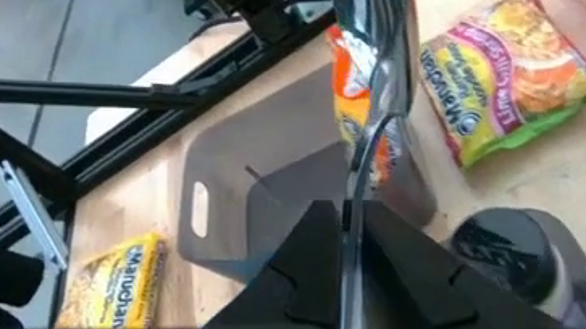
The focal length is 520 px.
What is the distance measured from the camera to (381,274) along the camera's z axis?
8.0 cm

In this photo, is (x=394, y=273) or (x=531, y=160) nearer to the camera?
(x=394, y=273)

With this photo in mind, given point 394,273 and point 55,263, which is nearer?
point 394,273

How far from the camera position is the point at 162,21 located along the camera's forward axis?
293.8cm

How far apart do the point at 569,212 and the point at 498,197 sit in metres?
0.05

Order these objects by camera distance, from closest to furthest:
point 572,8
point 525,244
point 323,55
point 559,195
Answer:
point 525,244 < point 559,195 < point 572,8 < point 323,55

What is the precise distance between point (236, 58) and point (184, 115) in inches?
3.81

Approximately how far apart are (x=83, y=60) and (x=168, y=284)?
3122 mm

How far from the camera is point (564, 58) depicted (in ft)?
1.18

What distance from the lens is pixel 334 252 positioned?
80 millimetres

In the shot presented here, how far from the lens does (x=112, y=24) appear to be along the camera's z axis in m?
3.36

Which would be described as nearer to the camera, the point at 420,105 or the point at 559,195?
the point at 559,195

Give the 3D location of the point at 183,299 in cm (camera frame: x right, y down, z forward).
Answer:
(-10.3, 12.6, 49.8)

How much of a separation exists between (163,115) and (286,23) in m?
0.20

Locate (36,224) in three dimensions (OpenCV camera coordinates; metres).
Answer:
(-0.313, 0.073, 0.641)

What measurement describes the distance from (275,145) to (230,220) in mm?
81

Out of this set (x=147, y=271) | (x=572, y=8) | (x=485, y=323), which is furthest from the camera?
(x=147, y=271)

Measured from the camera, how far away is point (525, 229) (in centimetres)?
23.3

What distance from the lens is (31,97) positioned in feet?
1.94

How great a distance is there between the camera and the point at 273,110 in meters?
0.47

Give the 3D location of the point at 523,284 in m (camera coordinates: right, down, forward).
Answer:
(0.098, 0.051, 0.223)

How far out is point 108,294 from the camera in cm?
50.2

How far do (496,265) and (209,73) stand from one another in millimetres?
511
